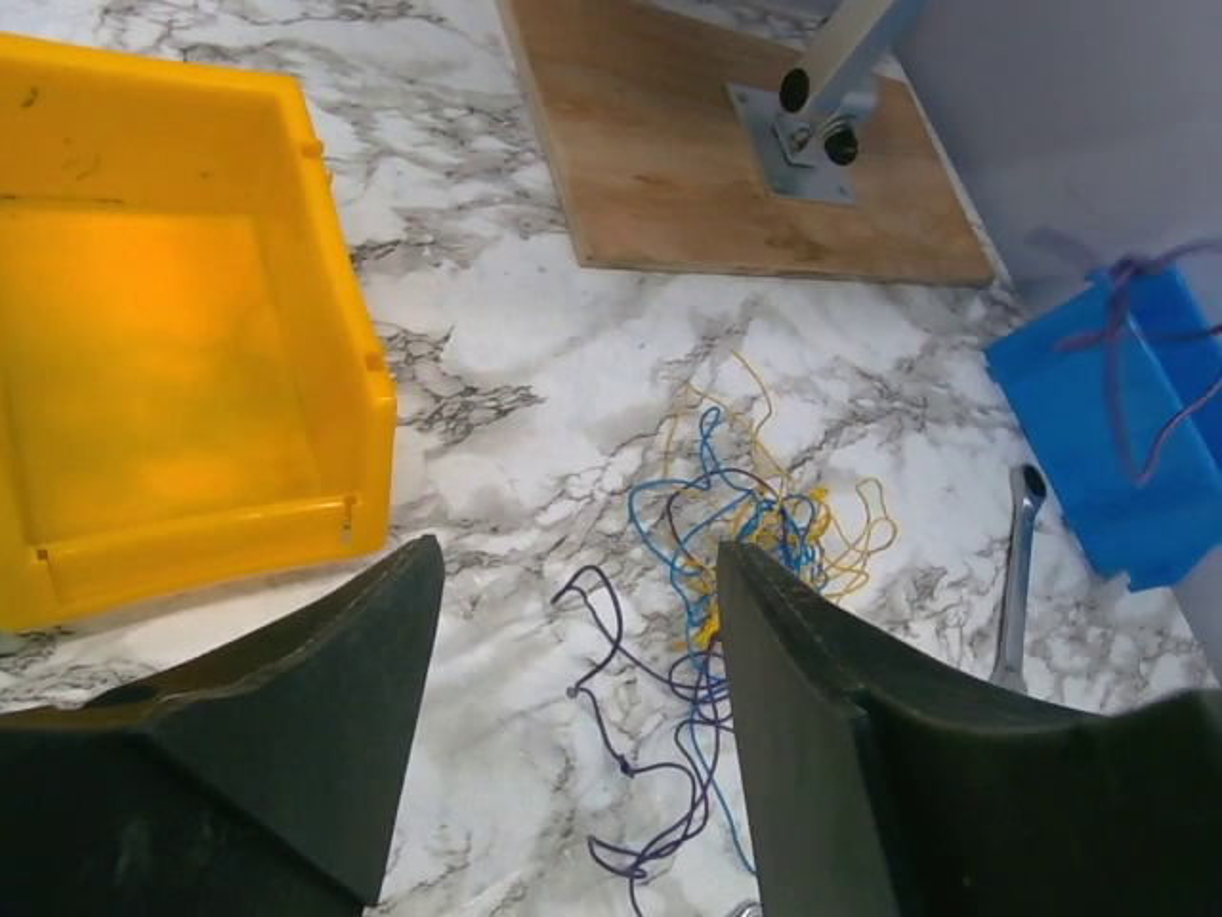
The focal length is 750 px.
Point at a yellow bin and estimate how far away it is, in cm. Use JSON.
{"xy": [172, 325], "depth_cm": 30.3}
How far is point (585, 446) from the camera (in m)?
0.392
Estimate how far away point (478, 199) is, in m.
0.414
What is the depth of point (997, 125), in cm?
72.7
